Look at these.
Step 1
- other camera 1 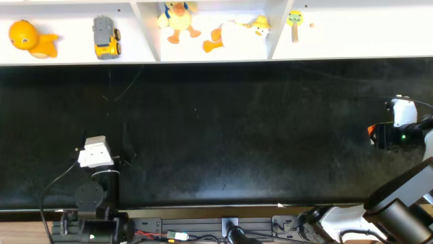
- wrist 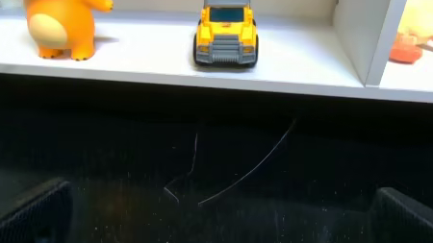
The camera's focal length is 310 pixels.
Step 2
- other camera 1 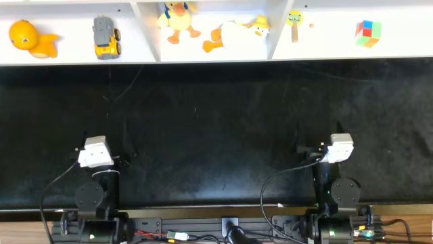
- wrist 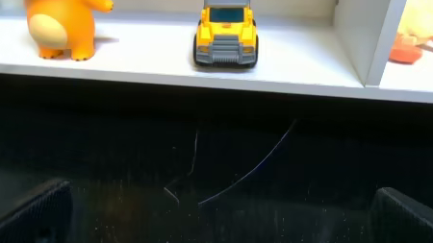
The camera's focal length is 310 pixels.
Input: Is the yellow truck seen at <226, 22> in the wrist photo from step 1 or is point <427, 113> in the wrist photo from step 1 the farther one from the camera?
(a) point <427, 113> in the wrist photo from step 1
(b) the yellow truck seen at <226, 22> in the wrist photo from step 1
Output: a
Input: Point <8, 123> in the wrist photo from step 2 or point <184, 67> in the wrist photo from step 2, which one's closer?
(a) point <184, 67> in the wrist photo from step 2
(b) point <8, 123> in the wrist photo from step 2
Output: a
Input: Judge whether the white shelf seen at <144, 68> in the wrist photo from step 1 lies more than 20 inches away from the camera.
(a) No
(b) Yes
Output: a
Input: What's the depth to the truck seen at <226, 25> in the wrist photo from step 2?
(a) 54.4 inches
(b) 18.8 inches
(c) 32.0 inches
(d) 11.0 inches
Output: d
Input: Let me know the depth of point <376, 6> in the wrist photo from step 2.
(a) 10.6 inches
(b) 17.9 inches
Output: a
